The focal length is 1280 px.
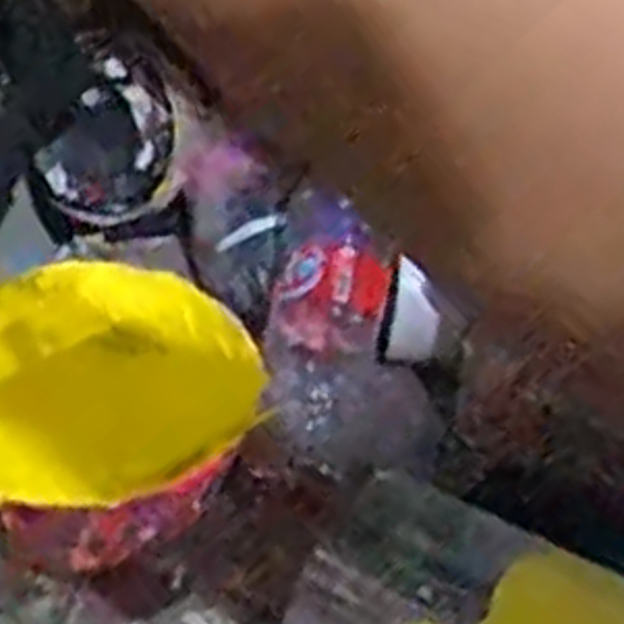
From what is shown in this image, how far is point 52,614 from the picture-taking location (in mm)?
595

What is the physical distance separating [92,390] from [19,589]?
121 mm

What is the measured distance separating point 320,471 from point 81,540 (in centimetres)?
12.1

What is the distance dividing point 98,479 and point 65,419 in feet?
0.124

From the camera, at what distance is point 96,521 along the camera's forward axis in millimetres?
559

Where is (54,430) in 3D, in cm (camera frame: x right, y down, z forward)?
(-13.4, 6.1, 66.9)

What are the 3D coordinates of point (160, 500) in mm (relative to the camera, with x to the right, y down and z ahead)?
(-66, 81, 560)

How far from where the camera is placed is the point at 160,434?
0.665m

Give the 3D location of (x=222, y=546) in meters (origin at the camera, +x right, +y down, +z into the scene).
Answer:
(-0.044, 0.113, 0.631)

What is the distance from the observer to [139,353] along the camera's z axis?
2.232 ft

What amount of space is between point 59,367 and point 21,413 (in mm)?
31

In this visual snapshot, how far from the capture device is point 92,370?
680 millimetres

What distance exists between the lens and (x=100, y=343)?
0.684m

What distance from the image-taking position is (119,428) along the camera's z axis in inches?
26.27

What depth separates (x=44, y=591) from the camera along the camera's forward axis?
1.952 feet

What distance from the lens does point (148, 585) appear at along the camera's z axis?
61.9 cm

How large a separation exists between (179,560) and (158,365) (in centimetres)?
10.5

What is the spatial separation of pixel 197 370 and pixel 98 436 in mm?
62
